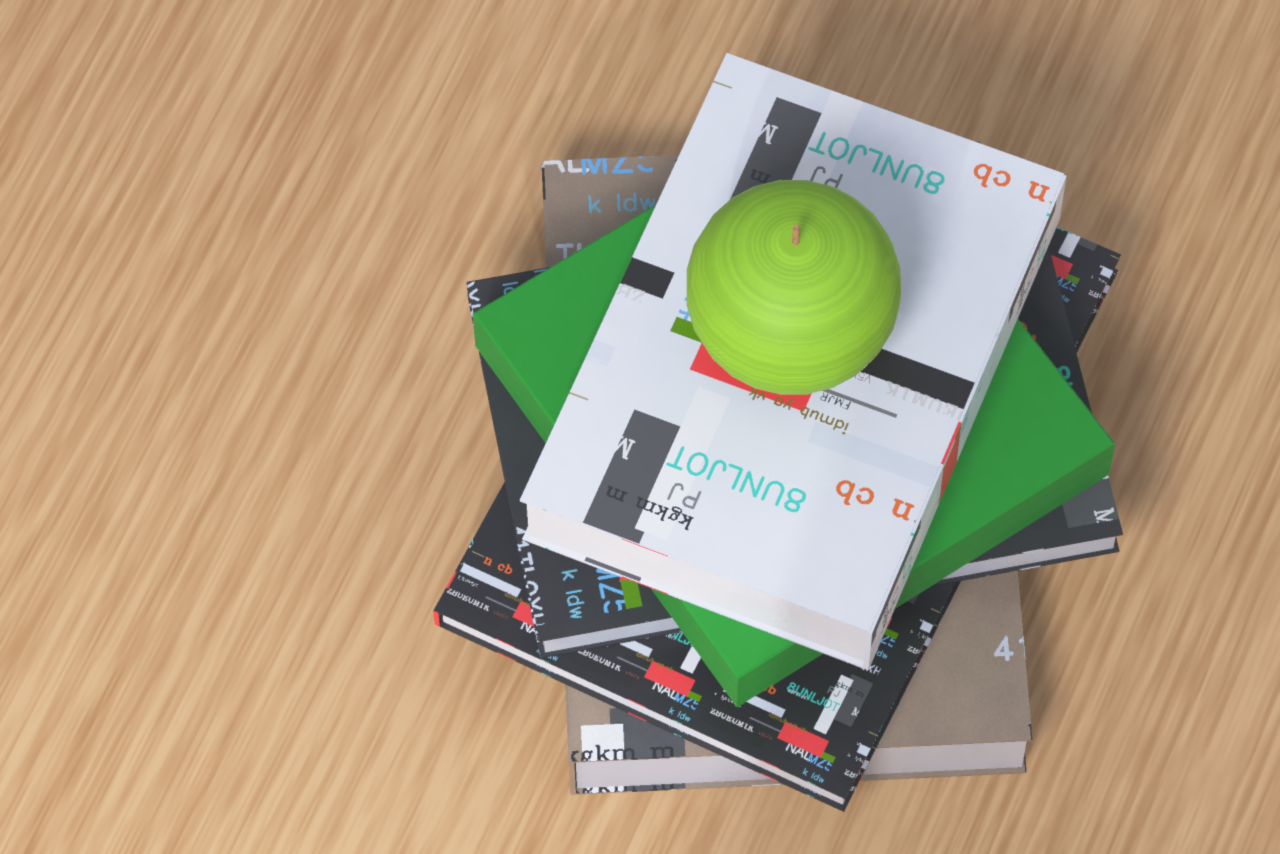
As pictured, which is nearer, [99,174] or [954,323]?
[954,323]

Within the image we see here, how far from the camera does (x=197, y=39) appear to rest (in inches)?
73.88

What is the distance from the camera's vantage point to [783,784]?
1.75m

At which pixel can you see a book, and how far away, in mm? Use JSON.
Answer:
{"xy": [794, 469], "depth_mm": 1666}

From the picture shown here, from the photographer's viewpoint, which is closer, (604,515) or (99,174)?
(604,515)

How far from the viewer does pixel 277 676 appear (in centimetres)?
176.8

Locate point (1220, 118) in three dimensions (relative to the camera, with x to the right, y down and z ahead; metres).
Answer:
(0.217, -0.115, 1.860)

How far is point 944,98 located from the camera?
6.115ft

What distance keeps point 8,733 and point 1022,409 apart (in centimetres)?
37.6

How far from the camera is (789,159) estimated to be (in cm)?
171.5

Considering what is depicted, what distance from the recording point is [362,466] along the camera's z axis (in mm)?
1802

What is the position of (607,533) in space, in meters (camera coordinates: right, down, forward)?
(-0.011, 0.036, 1.657)

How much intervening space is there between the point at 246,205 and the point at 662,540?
27.4cm

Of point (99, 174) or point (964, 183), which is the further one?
point (99, 174)

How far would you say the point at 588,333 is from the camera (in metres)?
1.72

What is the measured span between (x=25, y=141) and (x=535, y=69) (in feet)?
0.63

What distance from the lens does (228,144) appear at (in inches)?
73.14

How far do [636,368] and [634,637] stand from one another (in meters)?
0.10
